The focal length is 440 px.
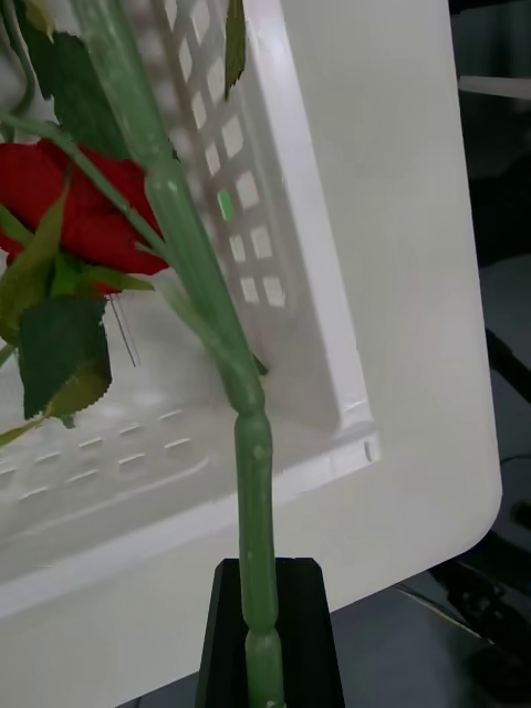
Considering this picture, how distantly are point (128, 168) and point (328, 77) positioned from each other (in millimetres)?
159

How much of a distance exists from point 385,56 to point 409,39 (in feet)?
0.071

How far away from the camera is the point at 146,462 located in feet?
0.735

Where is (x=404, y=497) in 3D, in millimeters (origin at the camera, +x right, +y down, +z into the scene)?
(117, 115, 350)

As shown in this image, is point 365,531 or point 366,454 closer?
point 366,454

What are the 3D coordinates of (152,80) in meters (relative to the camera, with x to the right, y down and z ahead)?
(-0.060, -0.154, 0.241)

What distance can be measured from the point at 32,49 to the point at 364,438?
244 mm

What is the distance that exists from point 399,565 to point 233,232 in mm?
303

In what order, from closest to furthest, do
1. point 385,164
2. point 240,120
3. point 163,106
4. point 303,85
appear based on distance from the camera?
point 240,120 → point 163,106 → point 303,85 → point 385,164

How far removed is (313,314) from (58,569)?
0.471ft

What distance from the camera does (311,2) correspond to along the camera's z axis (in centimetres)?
26.5

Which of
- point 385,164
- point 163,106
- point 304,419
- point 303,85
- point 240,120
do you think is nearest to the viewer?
point 240,120

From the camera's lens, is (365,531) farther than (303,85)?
Yes

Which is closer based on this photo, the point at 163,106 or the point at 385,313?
the point at 163,106

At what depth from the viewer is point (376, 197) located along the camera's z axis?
300 mm

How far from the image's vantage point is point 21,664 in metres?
0.292

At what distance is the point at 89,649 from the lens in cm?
30.3

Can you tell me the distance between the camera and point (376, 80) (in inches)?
11.19

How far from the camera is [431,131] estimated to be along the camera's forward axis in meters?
0.302

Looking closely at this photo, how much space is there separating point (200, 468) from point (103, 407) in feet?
0.303

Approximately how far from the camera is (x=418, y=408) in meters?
0.340

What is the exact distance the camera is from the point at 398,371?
1.083ft

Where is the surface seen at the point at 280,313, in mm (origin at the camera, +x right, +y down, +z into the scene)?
(10, -21, 219)
